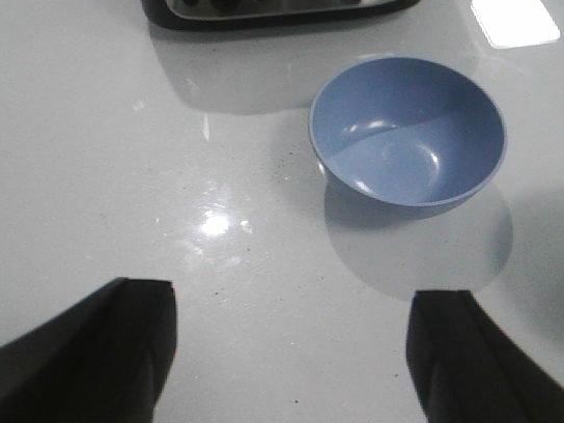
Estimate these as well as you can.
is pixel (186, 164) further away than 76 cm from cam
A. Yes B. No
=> B. No
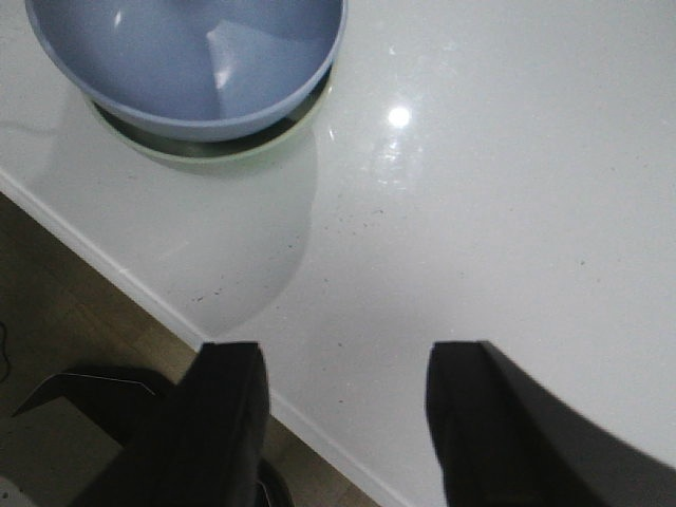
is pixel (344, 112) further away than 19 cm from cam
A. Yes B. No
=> A. Yes
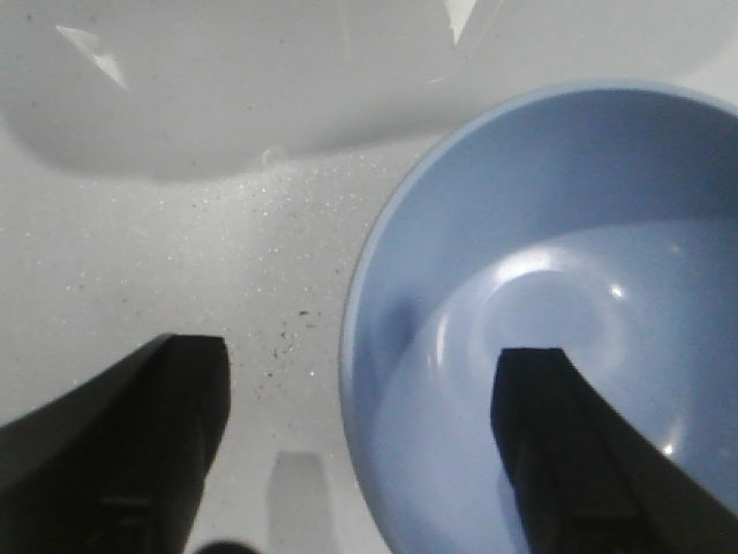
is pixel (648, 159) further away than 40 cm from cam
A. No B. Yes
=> A. No
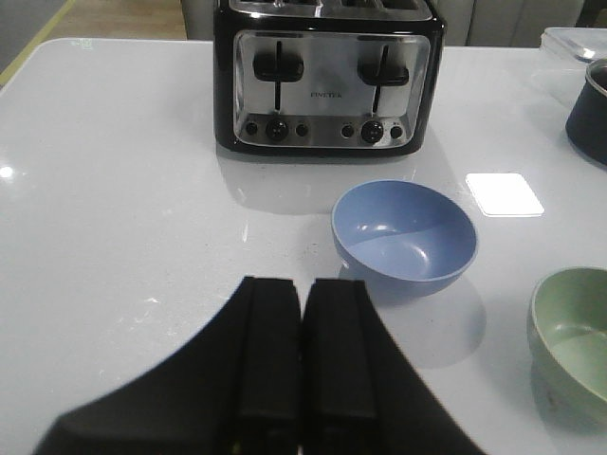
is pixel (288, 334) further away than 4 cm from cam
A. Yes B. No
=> A. Yes
